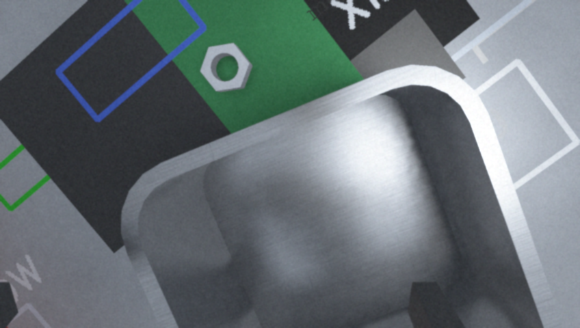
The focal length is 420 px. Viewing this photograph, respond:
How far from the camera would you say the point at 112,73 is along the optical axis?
199 millimetres

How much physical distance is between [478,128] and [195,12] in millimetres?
137

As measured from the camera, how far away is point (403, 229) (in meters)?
0.197

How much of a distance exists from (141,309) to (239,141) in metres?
0.137

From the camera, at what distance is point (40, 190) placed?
20.9 centimetres

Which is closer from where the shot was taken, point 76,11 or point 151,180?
point 151,180

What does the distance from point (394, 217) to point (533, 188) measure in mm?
65

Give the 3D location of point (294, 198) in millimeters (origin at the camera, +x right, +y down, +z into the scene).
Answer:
(2, 16, 198)

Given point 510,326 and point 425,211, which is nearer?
point 510,326

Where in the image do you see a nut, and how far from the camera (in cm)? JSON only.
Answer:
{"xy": [213, 63], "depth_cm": 18.8}

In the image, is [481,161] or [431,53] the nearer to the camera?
[481,161]

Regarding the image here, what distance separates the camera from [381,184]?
195 mm

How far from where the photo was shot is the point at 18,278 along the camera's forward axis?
215mm

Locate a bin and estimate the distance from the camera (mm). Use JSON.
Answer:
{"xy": [341, 216], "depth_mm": 198}

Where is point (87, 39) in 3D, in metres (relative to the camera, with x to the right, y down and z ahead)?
(-0.095, -0.058, 0.198)

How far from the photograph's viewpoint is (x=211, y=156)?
0.402ft

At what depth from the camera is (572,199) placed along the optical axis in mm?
194

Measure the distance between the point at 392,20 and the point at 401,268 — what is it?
0.377 ft

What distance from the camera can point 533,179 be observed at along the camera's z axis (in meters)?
0.194
